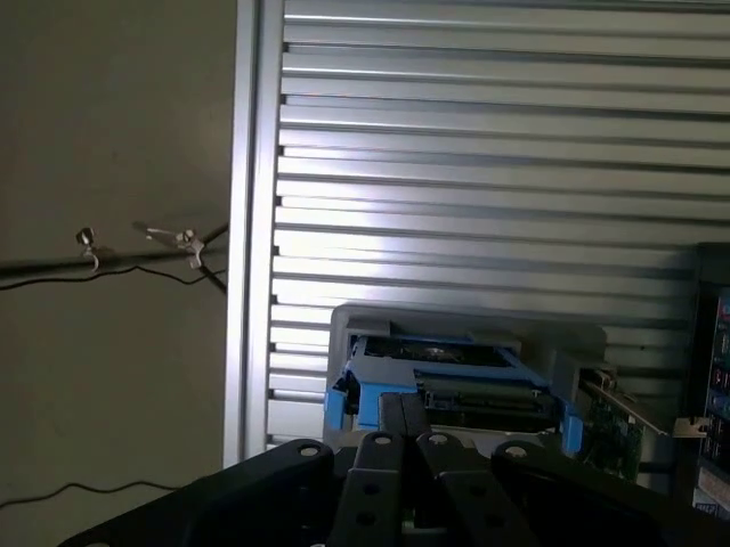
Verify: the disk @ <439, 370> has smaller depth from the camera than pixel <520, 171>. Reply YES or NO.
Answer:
YES
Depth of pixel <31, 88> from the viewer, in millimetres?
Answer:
1234 mm or so.
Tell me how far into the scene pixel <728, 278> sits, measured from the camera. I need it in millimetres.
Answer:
Roughly 306 mm from the viewpoint.
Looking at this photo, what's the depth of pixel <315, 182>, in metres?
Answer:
Pixel <315, 182> sits about 0.358 m away.
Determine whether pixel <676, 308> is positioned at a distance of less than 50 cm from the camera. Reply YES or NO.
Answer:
YES
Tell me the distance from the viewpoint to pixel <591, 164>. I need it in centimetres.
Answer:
Its depth is about 34.2 cm.
